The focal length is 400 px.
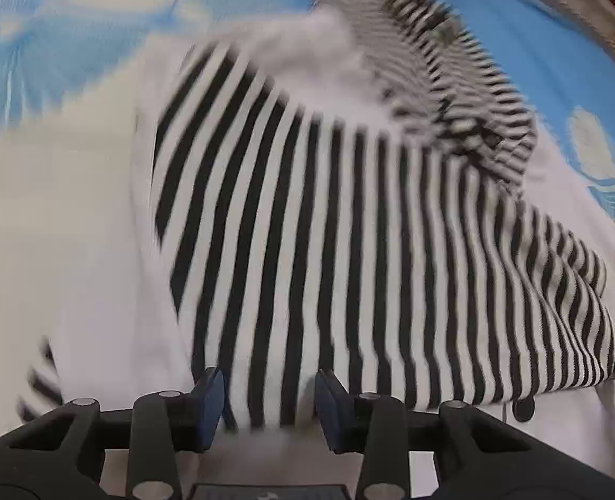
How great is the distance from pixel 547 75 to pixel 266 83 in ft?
1.57

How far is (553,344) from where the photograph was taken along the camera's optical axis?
234 mm

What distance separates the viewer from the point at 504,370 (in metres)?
0.21

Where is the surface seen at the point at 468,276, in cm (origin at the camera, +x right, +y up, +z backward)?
(10.3, -1.5, -23.7)

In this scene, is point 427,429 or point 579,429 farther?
point 579,429

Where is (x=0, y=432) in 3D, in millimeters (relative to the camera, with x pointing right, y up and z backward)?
(-142, -83, -127)

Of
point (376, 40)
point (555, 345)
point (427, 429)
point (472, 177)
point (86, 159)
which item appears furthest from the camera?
point (376, 40)

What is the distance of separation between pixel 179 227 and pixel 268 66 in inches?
5.65

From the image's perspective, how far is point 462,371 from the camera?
0.20m

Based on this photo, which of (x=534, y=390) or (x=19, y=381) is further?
(x=534, y=390)

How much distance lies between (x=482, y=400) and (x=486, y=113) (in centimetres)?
26.0

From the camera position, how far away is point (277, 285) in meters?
0.20

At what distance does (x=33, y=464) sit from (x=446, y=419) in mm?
93

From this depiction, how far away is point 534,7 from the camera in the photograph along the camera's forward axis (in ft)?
2.26

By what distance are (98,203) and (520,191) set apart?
12.39 inches

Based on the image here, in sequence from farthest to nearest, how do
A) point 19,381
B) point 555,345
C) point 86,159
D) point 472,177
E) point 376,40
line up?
point 376,40 → point 472,177 → point 555,345 → point 86,159 → point 19,381

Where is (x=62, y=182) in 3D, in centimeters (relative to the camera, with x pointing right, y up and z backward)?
(-13.9, 4.2, -19.3)

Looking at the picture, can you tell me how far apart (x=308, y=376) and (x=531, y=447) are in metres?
0.12

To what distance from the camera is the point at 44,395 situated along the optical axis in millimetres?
143

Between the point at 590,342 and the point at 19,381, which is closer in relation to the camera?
the point at 19,381

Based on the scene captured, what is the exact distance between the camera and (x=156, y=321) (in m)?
0.17

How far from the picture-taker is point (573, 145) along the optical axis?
0.40m

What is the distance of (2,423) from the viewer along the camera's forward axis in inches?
5.10
